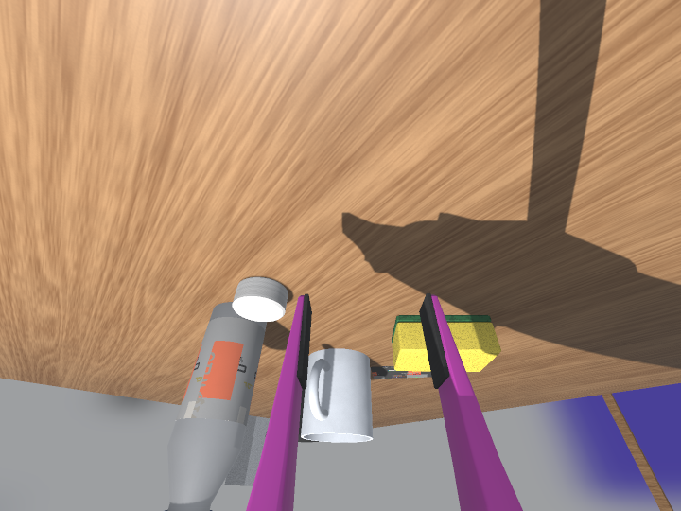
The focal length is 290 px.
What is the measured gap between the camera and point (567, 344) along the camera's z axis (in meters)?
0.32

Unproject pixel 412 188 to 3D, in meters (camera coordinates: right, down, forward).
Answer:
(0.040, -0.036, 0.156)

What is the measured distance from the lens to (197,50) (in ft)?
0.35

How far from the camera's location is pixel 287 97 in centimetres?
12.1

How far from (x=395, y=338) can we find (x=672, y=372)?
1.346 feet

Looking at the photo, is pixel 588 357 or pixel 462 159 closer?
pixel 462 159

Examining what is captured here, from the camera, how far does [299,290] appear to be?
0.24m

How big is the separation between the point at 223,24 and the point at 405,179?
0.10 metres

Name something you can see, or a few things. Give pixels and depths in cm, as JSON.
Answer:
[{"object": "cylinder", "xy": [260, 299], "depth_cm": 21.5}, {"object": "mug", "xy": [338, 397], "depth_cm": 30.8}, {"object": "card", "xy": [392, 374], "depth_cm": 41.3}, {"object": "sponge", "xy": [464, 332], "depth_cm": 25.7}, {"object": "bottle", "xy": [214, 410], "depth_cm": 20.5}]

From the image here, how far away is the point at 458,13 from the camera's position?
0.10m

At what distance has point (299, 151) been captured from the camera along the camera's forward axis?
5.52 inches

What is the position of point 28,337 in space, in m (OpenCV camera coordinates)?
(-0.369, 0.097, 0.337)

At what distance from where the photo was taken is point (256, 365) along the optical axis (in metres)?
0.25

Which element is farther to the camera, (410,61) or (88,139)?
(88,139)

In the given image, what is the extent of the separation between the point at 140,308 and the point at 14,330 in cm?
18.8

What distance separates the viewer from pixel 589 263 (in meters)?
0.20

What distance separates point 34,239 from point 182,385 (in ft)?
1.26
